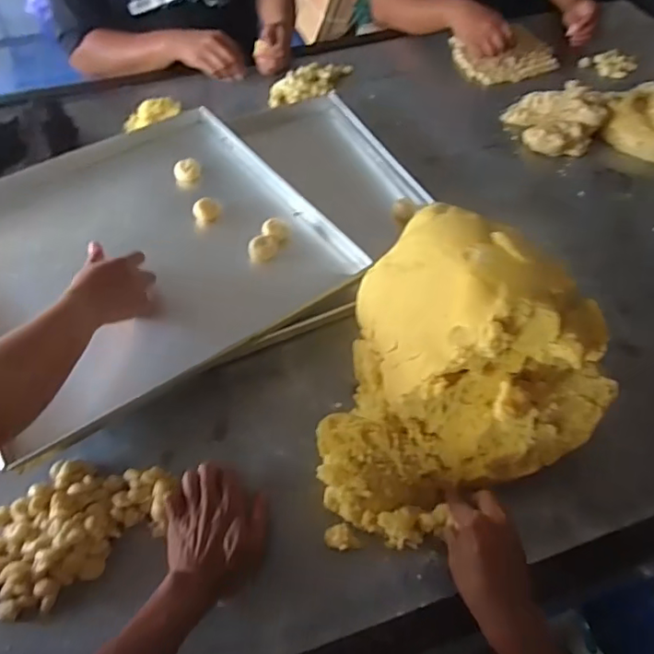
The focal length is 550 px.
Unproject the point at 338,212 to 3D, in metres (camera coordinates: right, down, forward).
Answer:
(0.022, -0.216, 1.030)

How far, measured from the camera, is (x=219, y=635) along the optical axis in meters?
0.527

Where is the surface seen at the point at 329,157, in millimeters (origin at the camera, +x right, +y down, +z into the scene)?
(4, -315, 1021)

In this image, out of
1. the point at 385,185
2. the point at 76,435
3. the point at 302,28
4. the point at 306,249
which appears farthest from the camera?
the point at 302,28

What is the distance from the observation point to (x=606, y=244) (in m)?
0.843

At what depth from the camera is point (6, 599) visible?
1.790 ft

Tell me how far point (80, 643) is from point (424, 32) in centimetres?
125.5

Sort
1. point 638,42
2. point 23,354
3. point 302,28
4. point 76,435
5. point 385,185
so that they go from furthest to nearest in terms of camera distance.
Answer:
point 302,28, point 638,42, point 385,185, point 76,435, point 23,354

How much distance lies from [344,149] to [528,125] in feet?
1.134

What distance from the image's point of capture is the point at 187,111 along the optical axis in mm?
1007

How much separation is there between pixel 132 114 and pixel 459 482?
90.6 cm

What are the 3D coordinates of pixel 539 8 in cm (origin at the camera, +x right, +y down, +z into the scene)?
(55.7, -83.5, 143.8)

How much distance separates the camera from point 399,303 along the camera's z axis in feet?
2.007

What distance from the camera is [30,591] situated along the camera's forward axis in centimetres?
54.8

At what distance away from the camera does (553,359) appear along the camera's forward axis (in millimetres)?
538

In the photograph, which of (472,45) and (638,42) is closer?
(472,45)

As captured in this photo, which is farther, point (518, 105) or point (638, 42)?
point (638, 42)

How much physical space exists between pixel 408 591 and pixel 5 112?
3.660ft

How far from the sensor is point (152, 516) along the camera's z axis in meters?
0.594

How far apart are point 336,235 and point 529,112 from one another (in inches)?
19.72

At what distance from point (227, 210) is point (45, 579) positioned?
0.535 metres

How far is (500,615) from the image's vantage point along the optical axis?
1.503 feet

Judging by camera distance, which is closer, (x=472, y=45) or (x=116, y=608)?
(x=116, y=608)
